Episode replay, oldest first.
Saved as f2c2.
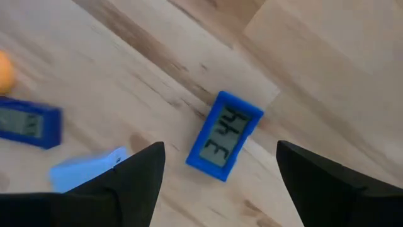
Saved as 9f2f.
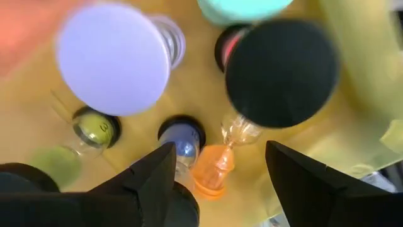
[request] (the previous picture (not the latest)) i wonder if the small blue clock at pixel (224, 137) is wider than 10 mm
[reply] yes
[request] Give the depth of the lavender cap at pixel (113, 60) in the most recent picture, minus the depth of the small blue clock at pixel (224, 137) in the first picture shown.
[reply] -78 mm
